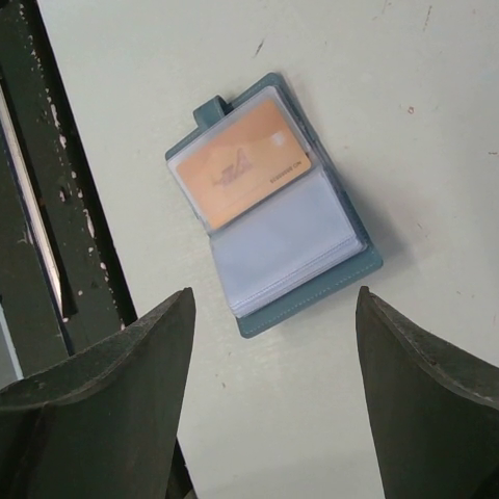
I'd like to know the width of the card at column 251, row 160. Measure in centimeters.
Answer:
5.5 centimeters
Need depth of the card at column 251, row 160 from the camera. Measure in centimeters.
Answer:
30.9 centimeters
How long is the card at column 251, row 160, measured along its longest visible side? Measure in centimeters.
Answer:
8.5 centimeters
